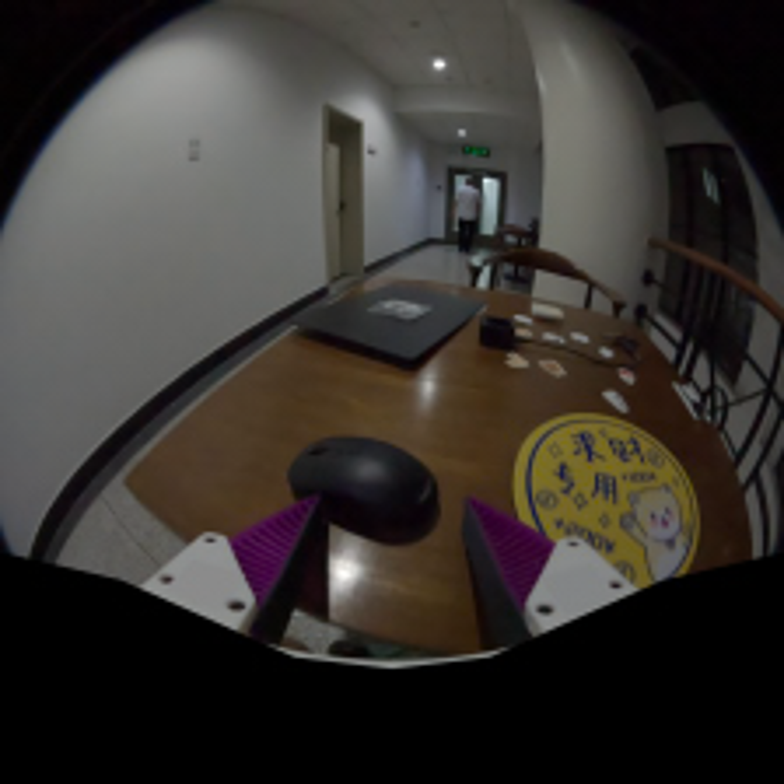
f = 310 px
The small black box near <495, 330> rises three centimetres from the table.
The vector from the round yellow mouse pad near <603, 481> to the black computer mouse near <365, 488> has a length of twenty-one centimetres.
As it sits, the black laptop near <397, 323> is two centimetres tall.
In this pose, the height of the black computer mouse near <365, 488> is four centimetres.
